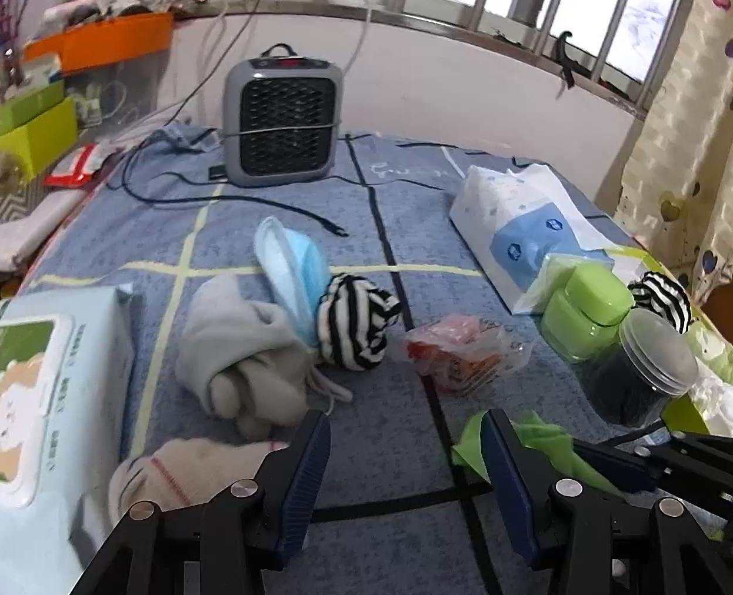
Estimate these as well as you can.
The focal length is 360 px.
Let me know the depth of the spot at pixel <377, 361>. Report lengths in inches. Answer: ~7.7 inches
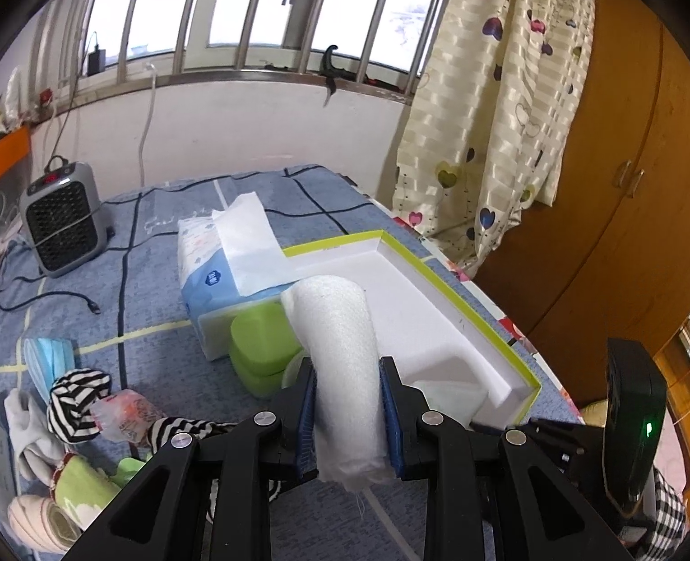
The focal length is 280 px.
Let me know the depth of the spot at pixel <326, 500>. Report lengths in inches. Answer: ~5.7 inches
